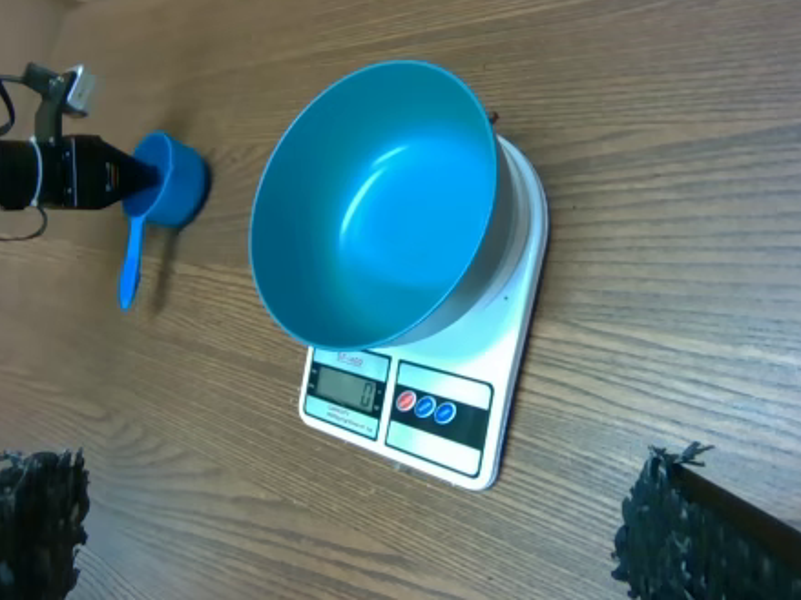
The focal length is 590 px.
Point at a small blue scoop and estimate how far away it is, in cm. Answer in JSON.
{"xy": [168, 205], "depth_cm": 56.0}
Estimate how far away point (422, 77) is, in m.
0.329
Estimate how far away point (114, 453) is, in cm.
56.2
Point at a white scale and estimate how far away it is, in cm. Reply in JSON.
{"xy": [411, 400], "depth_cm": 36.8}
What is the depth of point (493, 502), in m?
0.340
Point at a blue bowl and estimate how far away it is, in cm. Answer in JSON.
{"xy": [378, 186], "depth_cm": 39.8}
